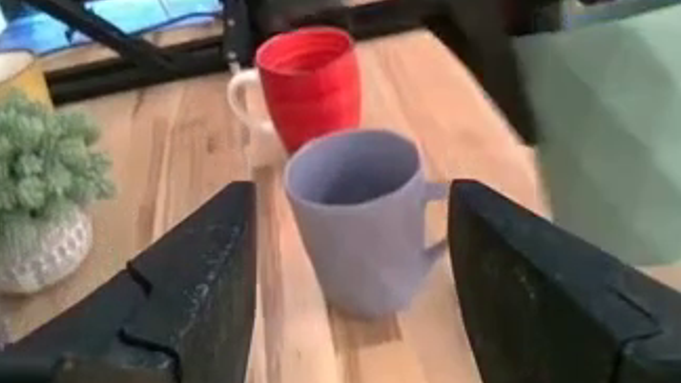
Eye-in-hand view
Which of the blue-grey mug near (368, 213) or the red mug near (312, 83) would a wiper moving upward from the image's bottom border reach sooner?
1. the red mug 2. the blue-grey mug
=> 2
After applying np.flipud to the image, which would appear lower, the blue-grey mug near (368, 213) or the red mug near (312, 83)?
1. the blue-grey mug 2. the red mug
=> 2
